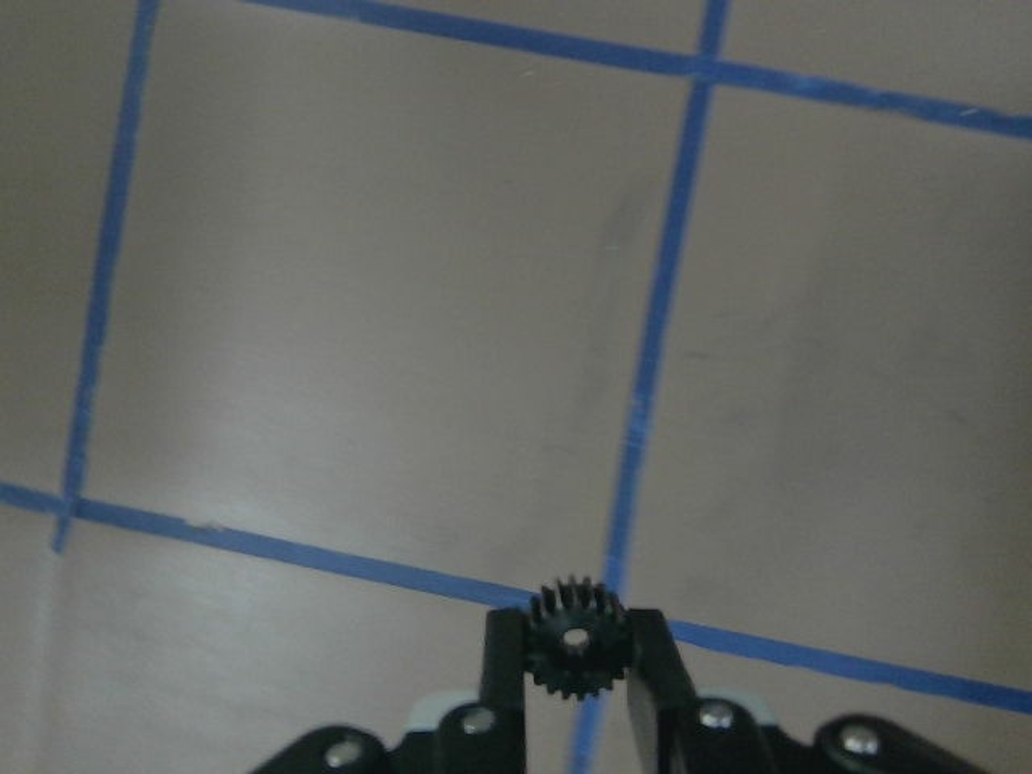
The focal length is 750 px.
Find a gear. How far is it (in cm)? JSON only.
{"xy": [578, 632], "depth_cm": 15.9}
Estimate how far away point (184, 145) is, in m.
0.333
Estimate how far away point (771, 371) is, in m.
0.322
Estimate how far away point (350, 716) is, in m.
0.340
